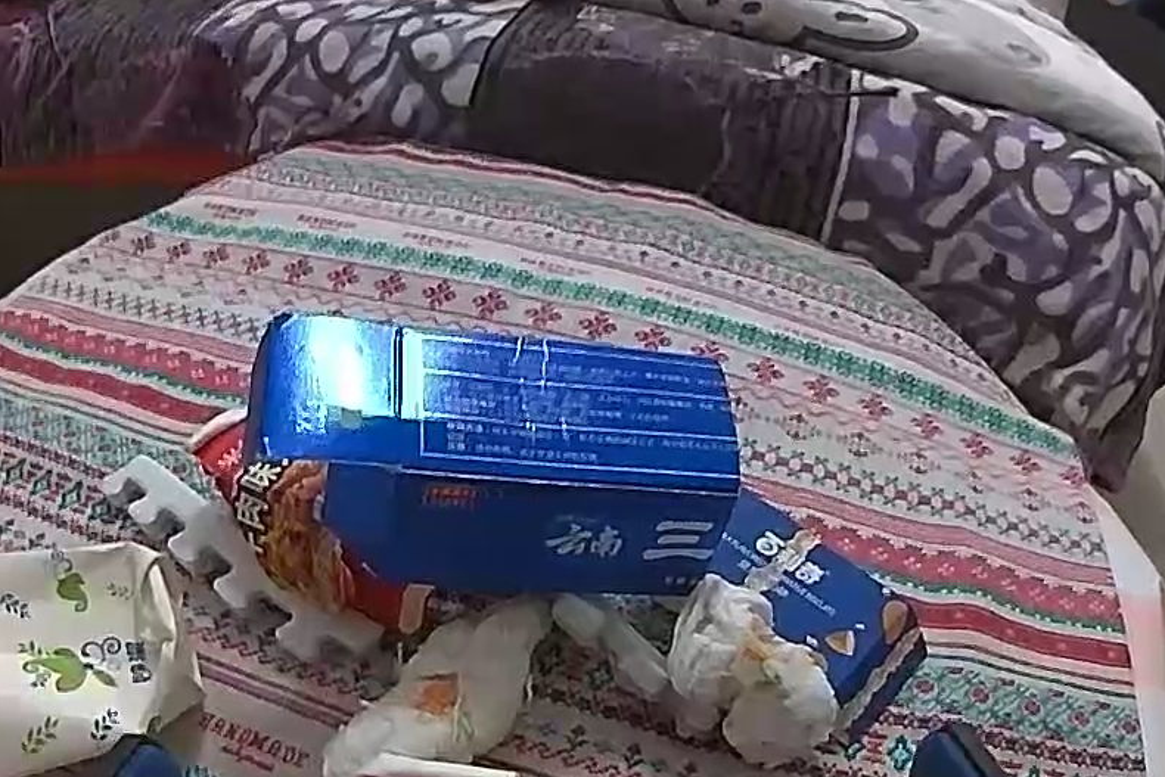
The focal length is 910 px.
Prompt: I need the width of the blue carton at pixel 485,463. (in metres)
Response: That'd be about 0.081 metres.

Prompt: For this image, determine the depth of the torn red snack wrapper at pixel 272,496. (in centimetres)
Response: Approximately 29.5 centimetres.

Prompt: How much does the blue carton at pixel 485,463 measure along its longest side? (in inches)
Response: close to 5.8 inches

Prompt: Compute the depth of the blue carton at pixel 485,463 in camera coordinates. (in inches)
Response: About 10.1 inches from the camera.

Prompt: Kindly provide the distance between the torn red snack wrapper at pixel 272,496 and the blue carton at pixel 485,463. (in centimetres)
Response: Just about 8.4 centimetres.

